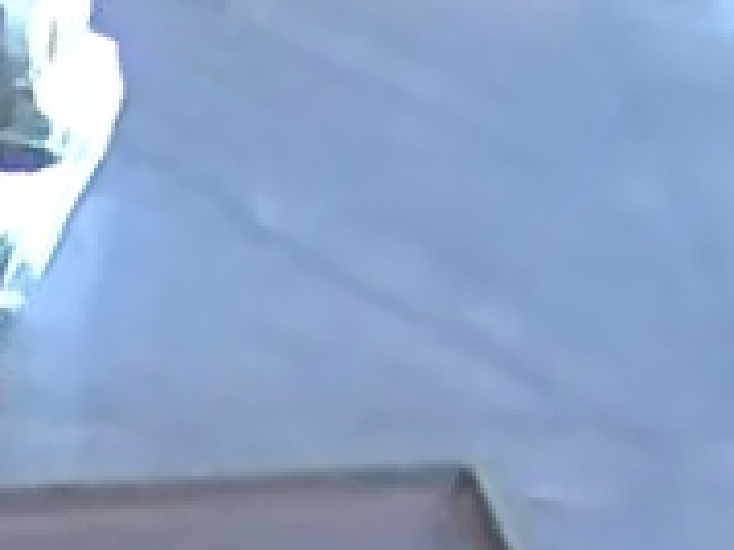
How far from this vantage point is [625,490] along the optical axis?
1.453 meters

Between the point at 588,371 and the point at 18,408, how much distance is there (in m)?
0.383

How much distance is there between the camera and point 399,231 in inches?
71.12

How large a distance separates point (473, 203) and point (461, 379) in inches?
13.22

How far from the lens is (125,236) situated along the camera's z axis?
1.737 metres

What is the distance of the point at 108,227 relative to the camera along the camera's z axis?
1742mm

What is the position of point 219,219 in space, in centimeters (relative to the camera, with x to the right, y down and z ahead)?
(-11.4, -4.3, 180.2)

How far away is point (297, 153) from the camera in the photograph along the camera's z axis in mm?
1905

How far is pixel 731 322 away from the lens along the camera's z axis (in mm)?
1660

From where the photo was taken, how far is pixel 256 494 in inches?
49.27

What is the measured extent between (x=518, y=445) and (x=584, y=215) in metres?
0.416

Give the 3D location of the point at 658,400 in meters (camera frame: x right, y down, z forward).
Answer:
(0.190, 0.082, 1.553)

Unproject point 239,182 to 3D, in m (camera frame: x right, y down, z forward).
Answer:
(-0.101, -0.073, 1.855)

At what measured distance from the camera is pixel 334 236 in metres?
1.787

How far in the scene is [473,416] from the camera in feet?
5.069
